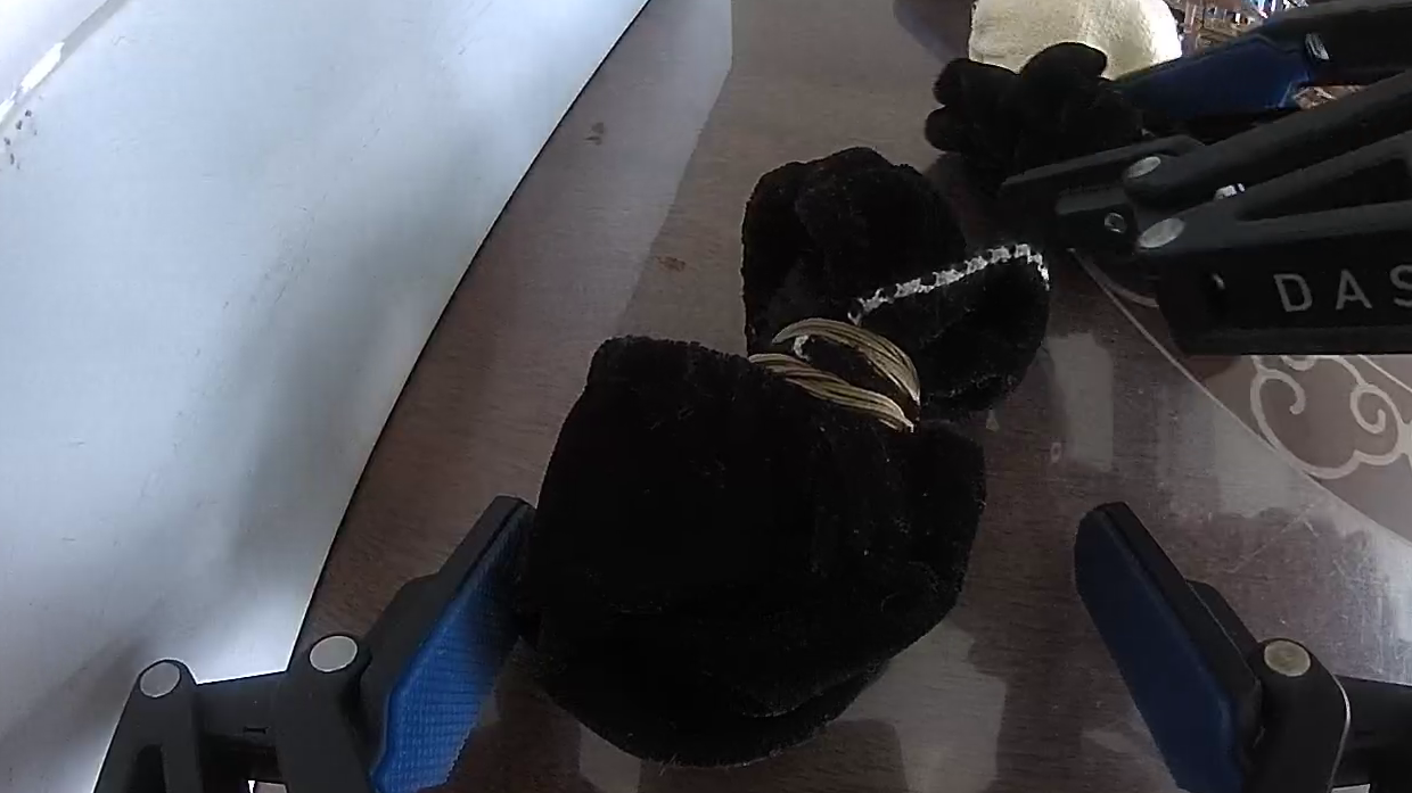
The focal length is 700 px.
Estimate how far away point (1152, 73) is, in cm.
15.6
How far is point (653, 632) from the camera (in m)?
0.086
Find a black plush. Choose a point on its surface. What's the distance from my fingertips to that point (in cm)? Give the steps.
Where the fingertips would meet: at (803, 498), depth ≈ 13.1 cm
Black plush: at (844, 228), depth ≈ 11.4 cm
Forward = object depth - fingertip depth = 11.4 - 13.1 = -1.7 cm
Right of the fingertips ≈ 0.7 cm
Down from the fingertips ≈ -4.9 cm
Straight-line distance = √(forward² + right² + down²) = √((-1.7)² + 0.7² + (-4.9)²) = 5.2 cm
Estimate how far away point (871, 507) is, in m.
0.089
